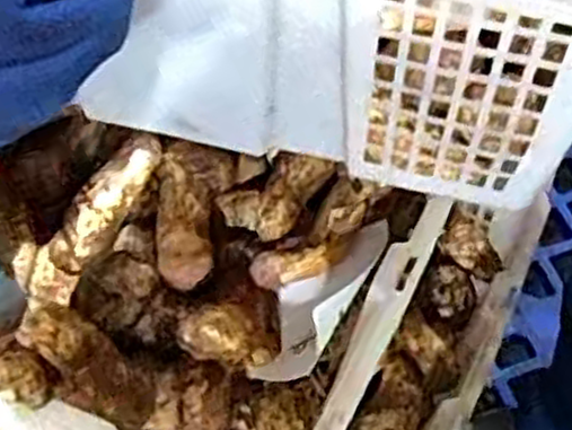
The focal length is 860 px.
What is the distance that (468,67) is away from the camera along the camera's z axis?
38.9cm

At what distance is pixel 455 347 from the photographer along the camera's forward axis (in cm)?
67.0

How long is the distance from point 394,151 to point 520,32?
11.4 centimetres

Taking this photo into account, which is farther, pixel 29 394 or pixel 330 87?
pixel 29 394

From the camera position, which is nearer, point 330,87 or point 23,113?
point 23,113

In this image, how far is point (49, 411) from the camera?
1.326ft

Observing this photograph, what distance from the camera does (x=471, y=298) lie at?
686mm

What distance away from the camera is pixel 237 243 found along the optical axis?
1.808ft

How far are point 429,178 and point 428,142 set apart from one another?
3.1 centimetres

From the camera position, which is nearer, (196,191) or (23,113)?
(23,113)

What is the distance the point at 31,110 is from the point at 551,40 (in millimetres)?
215

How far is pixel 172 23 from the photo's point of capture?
0.417 metres

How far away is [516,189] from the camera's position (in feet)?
1.485

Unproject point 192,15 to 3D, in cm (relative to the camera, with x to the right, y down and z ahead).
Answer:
(-4.4, -9.4, 41.0)

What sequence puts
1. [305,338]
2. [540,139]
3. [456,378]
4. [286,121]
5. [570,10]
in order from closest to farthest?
[570,10] < [540,139] < [286,121] < [305,338] < [456,378]

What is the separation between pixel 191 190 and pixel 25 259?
0.367 ft

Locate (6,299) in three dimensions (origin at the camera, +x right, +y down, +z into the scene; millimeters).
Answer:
(-147, 45, 457)

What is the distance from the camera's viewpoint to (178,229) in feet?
1.780

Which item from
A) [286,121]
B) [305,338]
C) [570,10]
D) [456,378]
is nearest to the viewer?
[570,10]

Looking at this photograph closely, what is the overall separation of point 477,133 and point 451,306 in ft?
0.951

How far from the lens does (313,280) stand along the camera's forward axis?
1.748 feet

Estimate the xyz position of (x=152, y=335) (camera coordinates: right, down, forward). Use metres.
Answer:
(-0.082, 0.075, 0.530)

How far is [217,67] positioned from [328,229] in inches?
5.60
